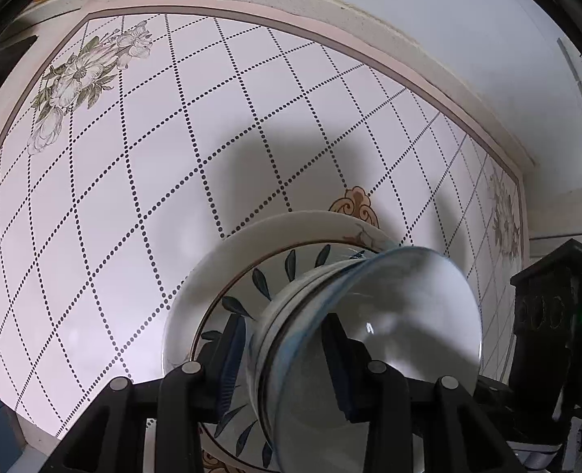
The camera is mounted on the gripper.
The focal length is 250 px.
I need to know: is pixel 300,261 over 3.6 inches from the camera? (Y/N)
Y.
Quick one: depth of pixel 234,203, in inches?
Roughly 7.4 inches from the viewpoint.
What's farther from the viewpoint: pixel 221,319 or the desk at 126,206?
The more distant is the desk at 126,206.
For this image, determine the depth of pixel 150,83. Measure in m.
Pixel 150,83 sits about 0.178 meters away.
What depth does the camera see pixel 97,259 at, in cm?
15.1 centimeters from the camera.
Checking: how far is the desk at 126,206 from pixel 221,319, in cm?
Somewhere around 11.8 centimeters.
